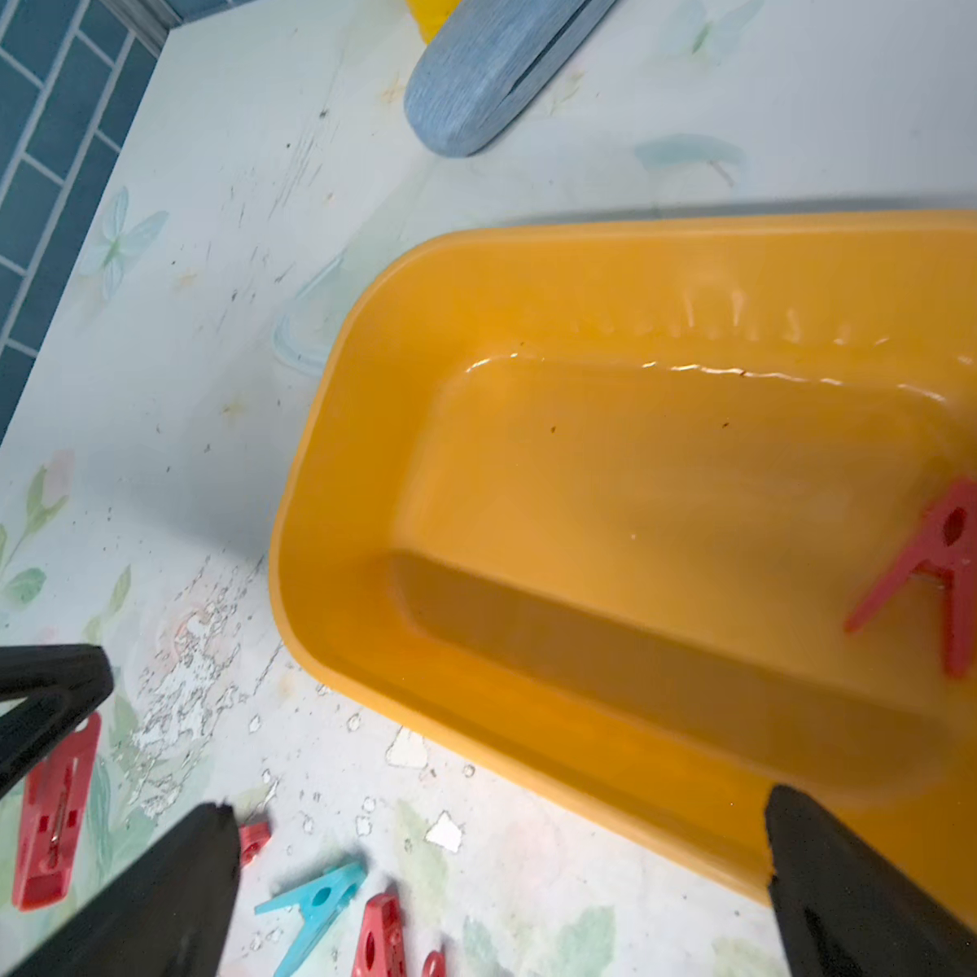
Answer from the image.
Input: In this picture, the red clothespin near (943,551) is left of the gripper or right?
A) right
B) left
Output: A
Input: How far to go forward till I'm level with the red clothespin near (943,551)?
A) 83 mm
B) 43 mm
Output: A
